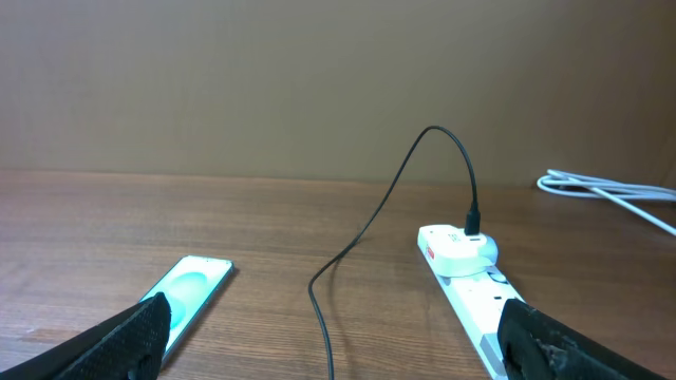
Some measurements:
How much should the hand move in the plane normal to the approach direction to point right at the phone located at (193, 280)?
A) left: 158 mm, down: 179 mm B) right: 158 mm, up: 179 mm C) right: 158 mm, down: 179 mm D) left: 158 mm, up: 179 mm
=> A
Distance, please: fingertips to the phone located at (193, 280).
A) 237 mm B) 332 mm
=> B
